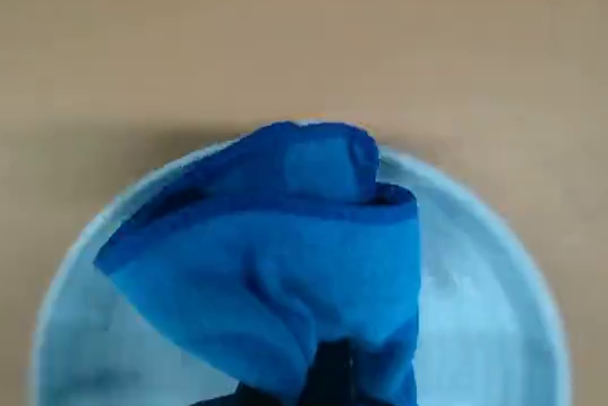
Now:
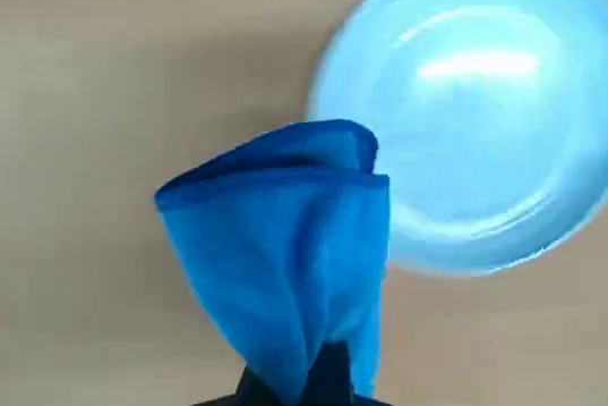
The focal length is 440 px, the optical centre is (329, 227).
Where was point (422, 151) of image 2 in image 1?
hidden
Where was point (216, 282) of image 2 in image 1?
moved
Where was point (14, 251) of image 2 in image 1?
out of view
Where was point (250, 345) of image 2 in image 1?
moved
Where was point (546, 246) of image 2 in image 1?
out of view
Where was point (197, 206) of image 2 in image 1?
moved
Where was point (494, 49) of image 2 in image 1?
hidden
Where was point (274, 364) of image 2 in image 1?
moved
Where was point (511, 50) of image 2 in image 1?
hidden
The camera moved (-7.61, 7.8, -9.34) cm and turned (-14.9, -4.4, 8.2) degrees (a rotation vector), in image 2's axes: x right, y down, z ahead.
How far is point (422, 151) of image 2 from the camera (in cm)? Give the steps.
Match in image 1: hidden, so can't triangulate
Depth ≈ 28.9 cm
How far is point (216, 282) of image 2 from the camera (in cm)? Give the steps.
Match in image 1: it moved, so can't triangulate
Depth ≈ 13.4 cm
